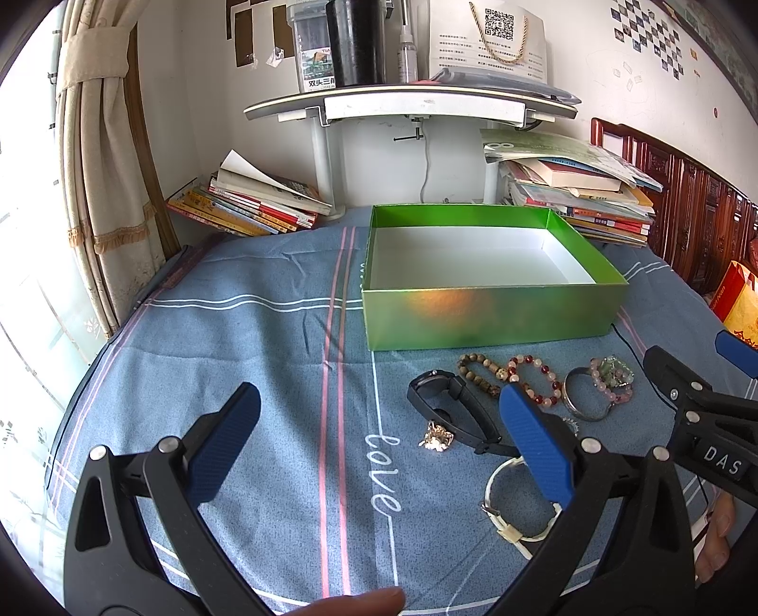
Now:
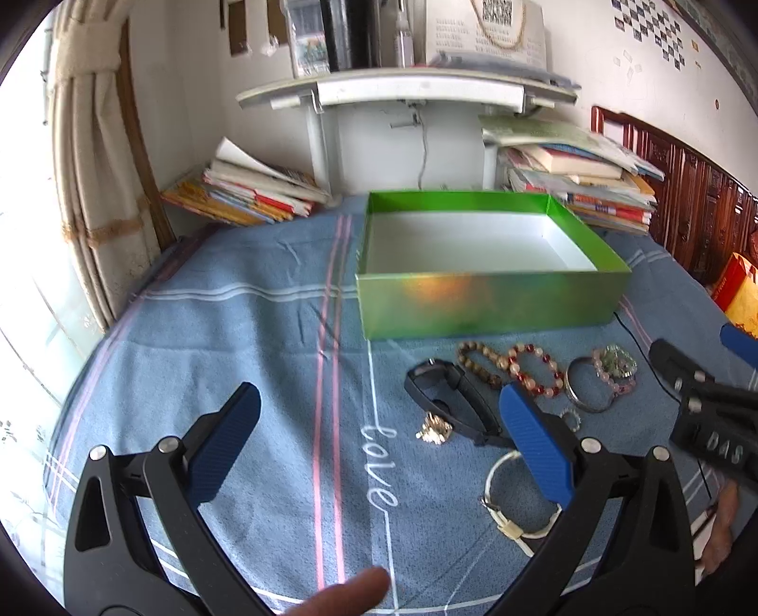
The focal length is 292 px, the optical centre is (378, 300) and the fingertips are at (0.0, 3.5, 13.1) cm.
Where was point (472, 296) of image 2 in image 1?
[474, 309]
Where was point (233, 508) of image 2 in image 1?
[239, 512]
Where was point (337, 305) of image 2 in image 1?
[341, 317]
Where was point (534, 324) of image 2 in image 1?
[533, 336]
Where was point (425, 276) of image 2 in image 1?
[428, 289]
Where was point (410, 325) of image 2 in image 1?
[413, 337]
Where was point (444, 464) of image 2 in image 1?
[445, 471]
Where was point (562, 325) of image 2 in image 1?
[560, 337]
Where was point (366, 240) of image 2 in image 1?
[370, 253]
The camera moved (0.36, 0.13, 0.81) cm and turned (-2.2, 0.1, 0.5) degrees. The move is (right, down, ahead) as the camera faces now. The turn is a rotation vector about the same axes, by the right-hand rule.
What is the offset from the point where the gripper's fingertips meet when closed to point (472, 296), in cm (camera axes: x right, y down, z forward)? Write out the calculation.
Match in image 1: (474, 309)
Lens distortion: small
Corrected for the turn = (474, 309) rotated by (2.2, -0.1, -0.5) degrees = (473, 297)
Disparity in x = 473 - 472 = 1 px, too small to triangulate
Depth ≈ 23.3 cm
Right of the camera ≈ 7.8 cm
Down from the camera ≈ -0.4 cm
Offset = (right, down, depth) - fingertips = (7.8, -0.4, 23.3) - (0.0, 3.5, 13.1) = (7.8, -3.9, 10.2) cm
Would the fingertips close on that exact spot? no
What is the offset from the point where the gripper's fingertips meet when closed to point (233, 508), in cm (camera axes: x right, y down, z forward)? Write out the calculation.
Match in image 1: (239, 512)
Lens distortion: too large to triangulate
Depth ≈ 14.9 cm
Right of the camera ≈ -10.3 cm
Down from the camera ≈ 14.7 cm
Offset = (right, down, depth) - fingertips = (-10.3, 14.7, 14.9) - (0.0, 3.5, 13.1) = (-10.3, 11.2, 1.8) cm
Would the fingertips close on that exact spot? no
